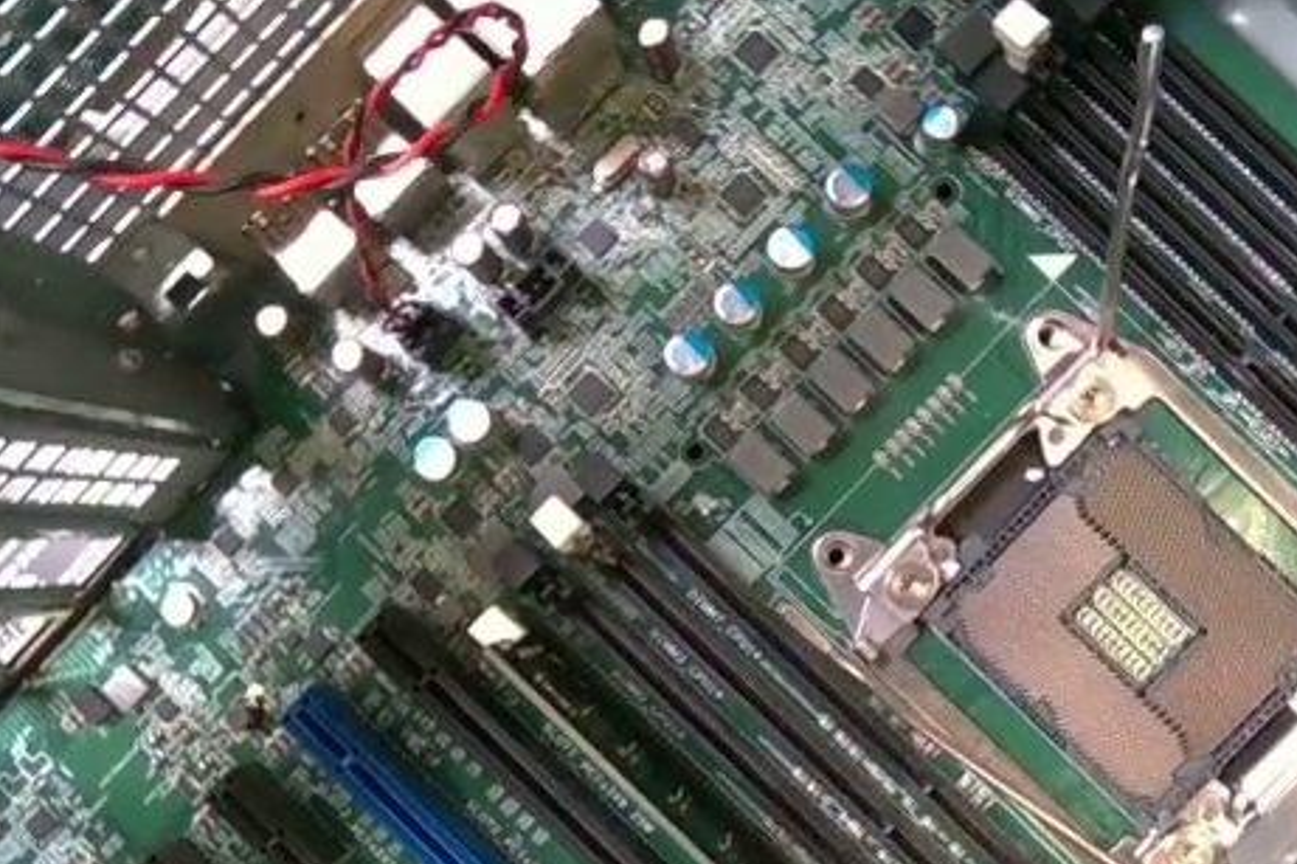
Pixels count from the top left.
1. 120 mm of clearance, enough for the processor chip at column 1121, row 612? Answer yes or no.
yes
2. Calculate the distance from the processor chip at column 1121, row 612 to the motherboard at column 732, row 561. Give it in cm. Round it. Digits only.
7
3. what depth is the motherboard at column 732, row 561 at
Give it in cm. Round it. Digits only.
21
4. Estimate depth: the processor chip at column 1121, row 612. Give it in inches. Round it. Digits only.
8
